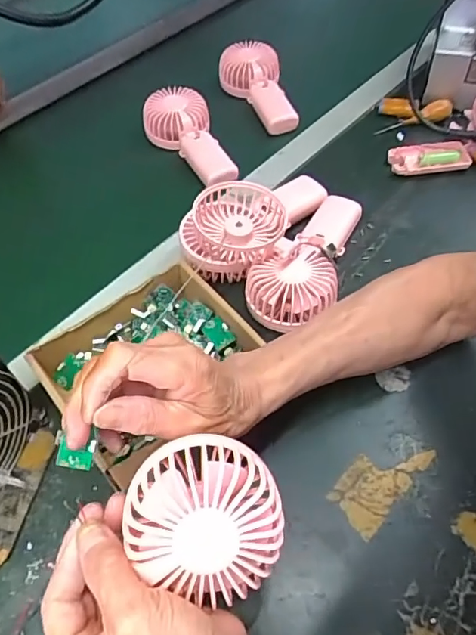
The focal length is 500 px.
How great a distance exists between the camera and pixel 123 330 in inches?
17.90

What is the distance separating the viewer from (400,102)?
0.66 meters

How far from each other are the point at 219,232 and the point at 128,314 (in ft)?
0.38

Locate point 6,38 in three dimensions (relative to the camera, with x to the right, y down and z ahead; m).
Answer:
(-0.474, -0.571, 1.019)

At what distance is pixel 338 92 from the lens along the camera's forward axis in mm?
1306

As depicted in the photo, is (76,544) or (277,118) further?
(277,118)

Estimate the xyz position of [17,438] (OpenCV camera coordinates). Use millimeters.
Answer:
(-178, 97, 402)

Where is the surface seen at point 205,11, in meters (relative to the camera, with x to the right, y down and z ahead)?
(-0.056, -0.533, 0.868)

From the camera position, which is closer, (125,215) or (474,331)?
(474,331)

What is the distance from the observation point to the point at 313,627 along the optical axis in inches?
13.55

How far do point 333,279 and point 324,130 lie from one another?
0.36 meters

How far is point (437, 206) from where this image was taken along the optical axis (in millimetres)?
567

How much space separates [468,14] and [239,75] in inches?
11.60

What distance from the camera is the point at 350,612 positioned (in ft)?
1.15

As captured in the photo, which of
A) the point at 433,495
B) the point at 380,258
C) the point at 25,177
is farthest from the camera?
the point at 25,177

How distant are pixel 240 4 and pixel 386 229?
0.61m

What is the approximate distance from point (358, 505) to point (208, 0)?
0.85 m

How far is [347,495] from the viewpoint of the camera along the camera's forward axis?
0.39 metres

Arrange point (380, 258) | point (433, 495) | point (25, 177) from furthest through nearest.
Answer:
1. point (25, 177)
2. point (380, 258)
3. point (433, 495)

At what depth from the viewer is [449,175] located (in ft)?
1.94

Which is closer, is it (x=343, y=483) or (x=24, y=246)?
(x=343, y=483)

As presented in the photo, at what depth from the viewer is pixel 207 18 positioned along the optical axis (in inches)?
34.62

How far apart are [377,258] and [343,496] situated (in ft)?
0.83
